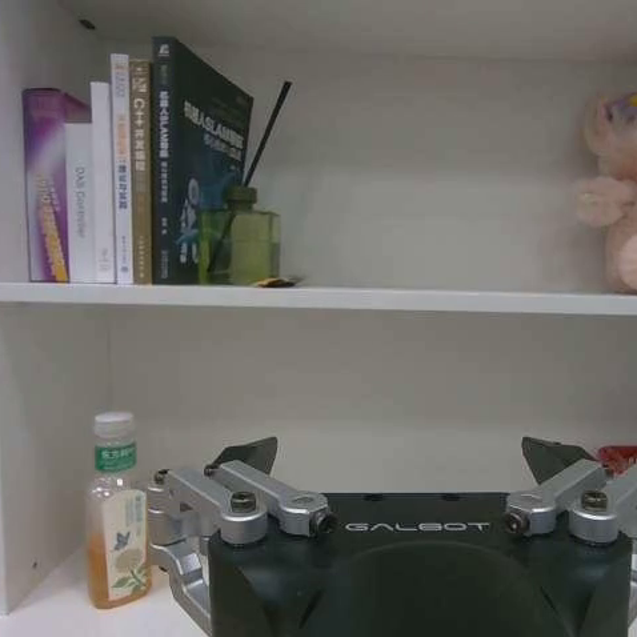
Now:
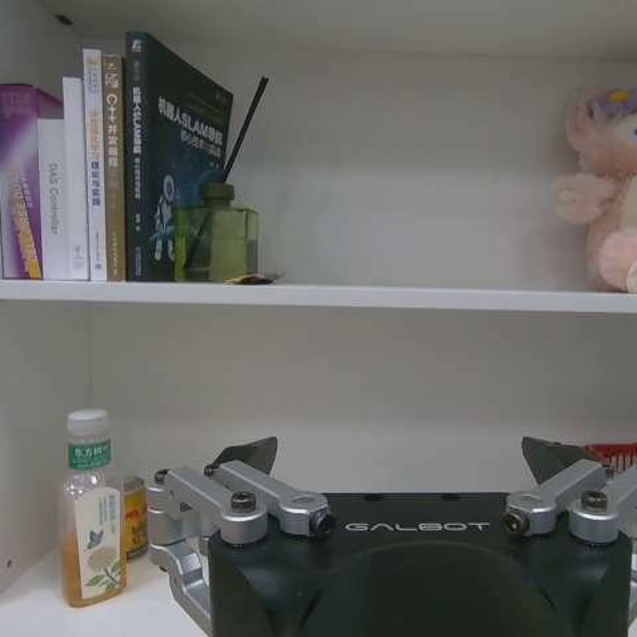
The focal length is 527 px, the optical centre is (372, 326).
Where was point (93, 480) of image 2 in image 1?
[120, 482]
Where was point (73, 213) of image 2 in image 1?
[100, 217]
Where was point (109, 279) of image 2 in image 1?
[136, 282]
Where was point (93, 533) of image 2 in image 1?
[120, 535]
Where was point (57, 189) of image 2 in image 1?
[84, 193]
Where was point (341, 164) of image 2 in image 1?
[361, 167]
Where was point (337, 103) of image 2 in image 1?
[357, 106]
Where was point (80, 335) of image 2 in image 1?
[101, 337]
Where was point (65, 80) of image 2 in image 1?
[93, 85]
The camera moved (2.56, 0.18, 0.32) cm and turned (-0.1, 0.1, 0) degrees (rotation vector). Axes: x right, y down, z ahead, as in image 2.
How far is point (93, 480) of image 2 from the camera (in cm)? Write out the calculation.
In image 1: (120, 482)
Lens distortion: small
With the camera's turn undone = (120, 482) rotated by (0.1, -0.1, 0) degrees = (119, 481)
Parallax in x = 119 - 93 = 26 px
Pixels from centre = 119 - 372 = -253 px
Depth = (focal length × move right - pixels from centre × move ahead) / parallax = (527 × 2.56 - (-253) × 0.32) / 26 = (1349.12 - (-80.96)) / 26 = 1430.08 / 26 = 55.0 cm
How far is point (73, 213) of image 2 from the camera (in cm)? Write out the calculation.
In image 1: (100, 217)
Lens distortion: small
With the camera's turn undone = (100, 217) rotated by (0.1, -0.1, 0) degrees = (99, 216)
Parallax in x = 99 - 73 = 26 px
Pixels from centre = 99 - 372 = -273 px
Depth = (focal length × move right - pixels from centre × move ahead) / parallax = (527 × 2.56 - (-273) × 0.32) / 26 = (1349.12 - (-87.36)) / 26 = 1436.48 / 26 = 55.2 cm
